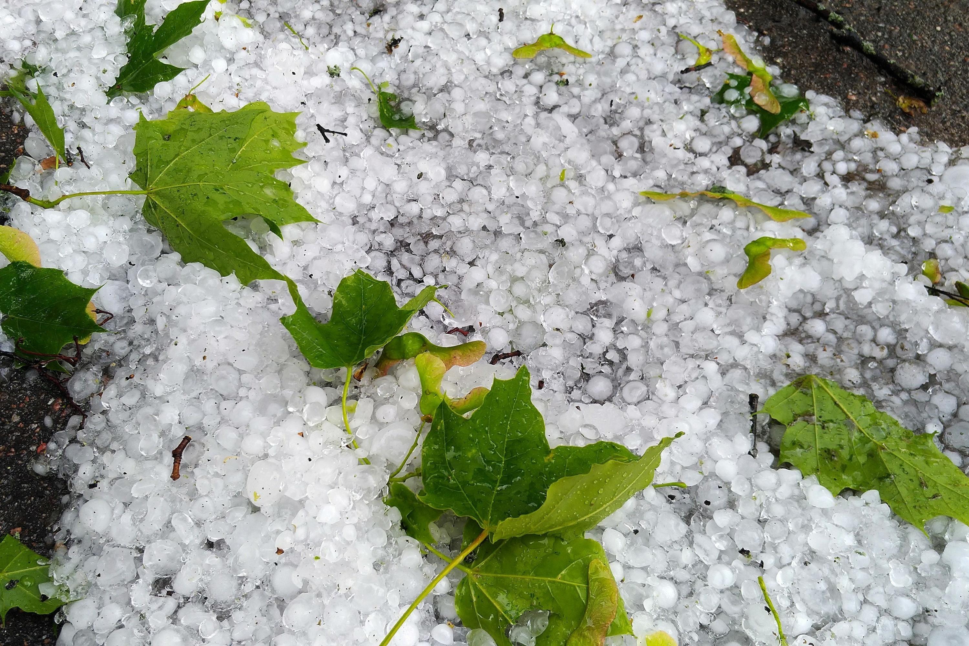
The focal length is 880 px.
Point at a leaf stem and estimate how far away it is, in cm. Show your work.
Position in the image: (348, 416)
Endpoints: (347, 366), (360, 463)
Span in the image = sqrt((360 - 347)^2 + (463 - 366)^2) = 98 px
Real span ≈ 4.6 cm
Depth = focal length * real span / span in the image = 880 * 4.6 / 98 = 41.3 cm
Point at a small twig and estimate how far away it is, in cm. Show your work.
Position in the image: (753, 422)
Endpoints: (753, 392), (753, 456)
Span in the image = 456 - 392 = 64 px
Real span ≈ 3.3 cm
Depth = focal length * real span / span in the image = 880 * 3.3 / 64 = 45.4 cm
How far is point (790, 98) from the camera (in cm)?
52.7
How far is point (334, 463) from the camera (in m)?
0.408
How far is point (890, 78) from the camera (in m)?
0.547
